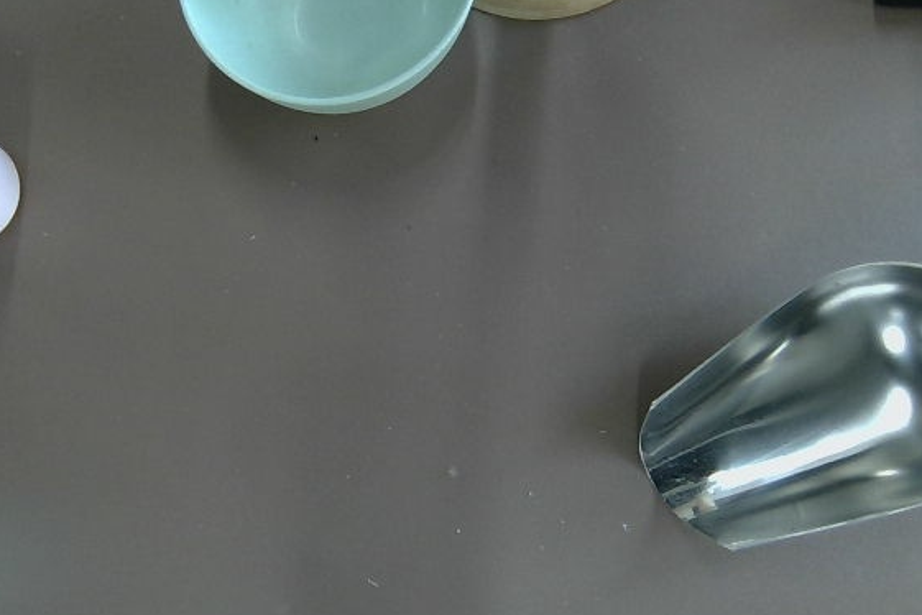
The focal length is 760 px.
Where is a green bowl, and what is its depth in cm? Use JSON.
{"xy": [326, 13], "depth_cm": 37.3}
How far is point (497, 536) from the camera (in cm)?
34.9
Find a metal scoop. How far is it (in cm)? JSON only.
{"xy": [801, 433], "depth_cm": 29.6}
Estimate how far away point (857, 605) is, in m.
0.329
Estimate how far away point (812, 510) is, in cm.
30.5
